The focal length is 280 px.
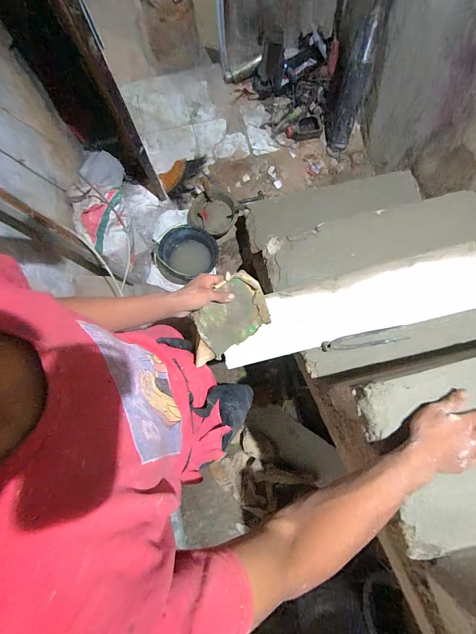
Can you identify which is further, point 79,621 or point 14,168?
point 14,168

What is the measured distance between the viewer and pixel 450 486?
467 mm

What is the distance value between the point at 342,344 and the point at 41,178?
135.7 cm

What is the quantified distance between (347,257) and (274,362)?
62.3 centimetres

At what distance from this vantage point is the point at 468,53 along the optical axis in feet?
3.516

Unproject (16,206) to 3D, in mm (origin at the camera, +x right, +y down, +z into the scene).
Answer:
(-626, -312, 782)

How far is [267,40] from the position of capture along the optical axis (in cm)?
173.1

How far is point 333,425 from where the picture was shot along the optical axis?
28.27 inches

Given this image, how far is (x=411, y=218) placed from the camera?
3.408 feet

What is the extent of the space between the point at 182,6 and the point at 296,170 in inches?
44.44

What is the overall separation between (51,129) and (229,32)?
1248 millimetres

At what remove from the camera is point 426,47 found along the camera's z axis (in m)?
1.232

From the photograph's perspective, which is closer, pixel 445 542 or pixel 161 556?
pixel 161 556

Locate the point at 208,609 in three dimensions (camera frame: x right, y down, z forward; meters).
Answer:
(-0.025, 0.244, 0.231)

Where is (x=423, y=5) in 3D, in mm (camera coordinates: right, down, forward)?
(780, -1311, 1167)

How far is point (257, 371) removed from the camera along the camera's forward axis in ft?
4.660

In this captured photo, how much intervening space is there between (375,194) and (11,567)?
60.63 inches

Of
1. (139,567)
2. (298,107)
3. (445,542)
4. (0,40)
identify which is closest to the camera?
(139,567)

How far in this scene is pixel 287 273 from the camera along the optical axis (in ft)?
3.398

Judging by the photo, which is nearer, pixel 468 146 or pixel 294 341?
pixel 294 341

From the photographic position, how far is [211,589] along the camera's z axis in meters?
0.244

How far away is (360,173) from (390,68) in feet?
1.564

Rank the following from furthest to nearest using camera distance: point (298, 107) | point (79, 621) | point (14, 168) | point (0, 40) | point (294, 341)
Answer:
1. point (298, 107)
2. point (0, 40)
3. point (14, 168)
4. point (294, 341)
5. point (79, 621)
